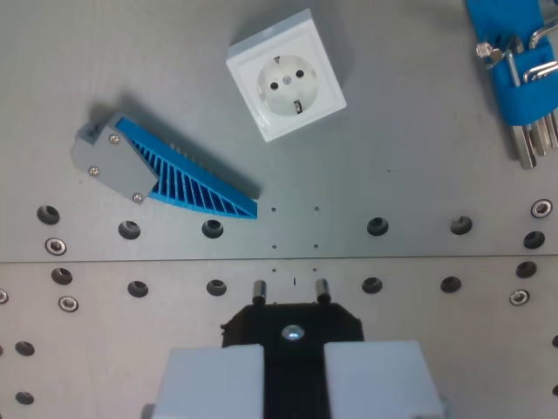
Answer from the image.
### what's the gap in depth from the point at x=125, y=88 to the point at x=16, y=279
About 80 mm

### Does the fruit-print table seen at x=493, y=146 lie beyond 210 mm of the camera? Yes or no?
Can't see any fruit-print table

### What's the distance to the point at x=432, y=350 from the camera position?
About 519 mm

